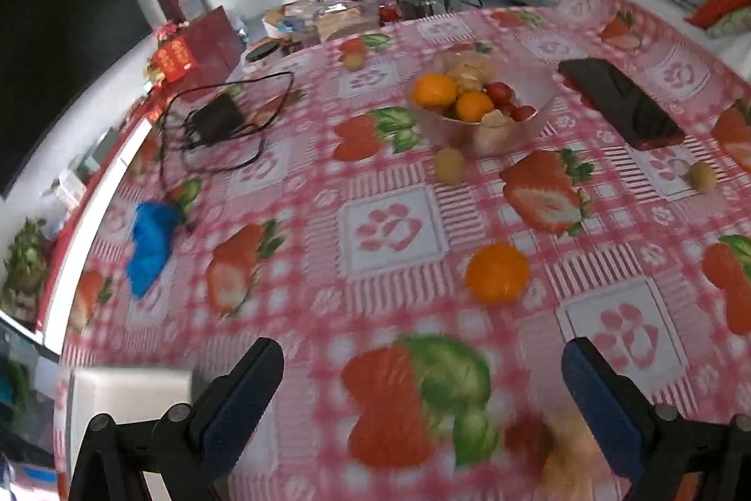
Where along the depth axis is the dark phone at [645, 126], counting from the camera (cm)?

24.8

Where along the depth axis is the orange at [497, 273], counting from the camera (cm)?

17.4

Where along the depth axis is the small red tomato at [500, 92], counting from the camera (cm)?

25.4

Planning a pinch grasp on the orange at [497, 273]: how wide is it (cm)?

3.5

